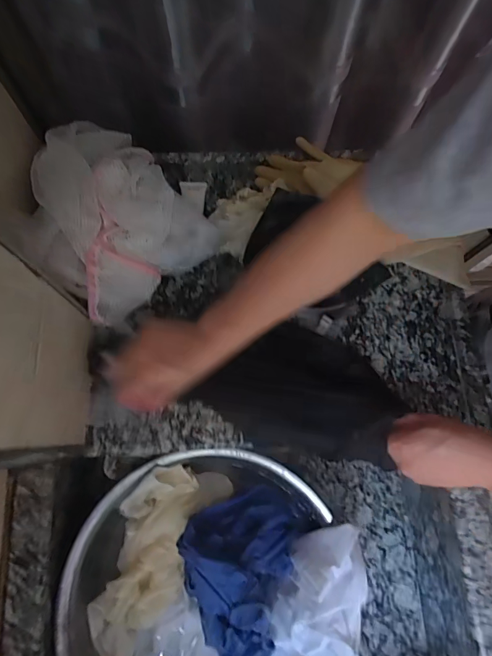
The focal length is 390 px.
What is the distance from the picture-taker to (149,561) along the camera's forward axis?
0.517 meters

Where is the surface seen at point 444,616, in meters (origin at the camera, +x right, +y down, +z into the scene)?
(0.261, 0.379, 0.513)

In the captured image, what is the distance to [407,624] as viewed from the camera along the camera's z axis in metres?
0.566

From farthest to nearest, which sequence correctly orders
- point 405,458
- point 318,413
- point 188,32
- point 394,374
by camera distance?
point 188,32
point 394,374
point 318,413
point 405,458

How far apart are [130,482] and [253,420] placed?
7.44 inches

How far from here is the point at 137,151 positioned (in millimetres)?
496

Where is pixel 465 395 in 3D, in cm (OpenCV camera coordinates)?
(27.6, 8.4, 49.0)

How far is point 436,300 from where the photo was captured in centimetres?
52.2

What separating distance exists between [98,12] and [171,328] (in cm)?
47.6

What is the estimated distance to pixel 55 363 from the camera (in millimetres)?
404

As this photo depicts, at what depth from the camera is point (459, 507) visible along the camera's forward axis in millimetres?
456

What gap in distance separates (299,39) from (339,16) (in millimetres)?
66

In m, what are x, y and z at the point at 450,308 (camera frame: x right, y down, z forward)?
(0.272, -0.026, 0.518)

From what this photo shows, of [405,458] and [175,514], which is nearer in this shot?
[405,458]

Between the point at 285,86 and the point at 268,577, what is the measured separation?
2.322ft

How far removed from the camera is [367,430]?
428mm

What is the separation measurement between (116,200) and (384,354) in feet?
1.258

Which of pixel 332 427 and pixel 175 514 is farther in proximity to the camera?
pixel 175 514

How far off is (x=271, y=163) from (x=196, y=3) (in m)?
0.249

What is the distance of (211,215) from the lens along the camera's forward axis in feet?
1.695

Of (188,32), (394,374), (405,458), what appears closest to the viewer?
(405,458)

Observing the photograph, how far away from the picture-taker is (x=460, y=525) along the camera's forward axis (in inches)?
17.80

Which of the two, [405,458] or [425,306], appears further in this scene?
[425,306]
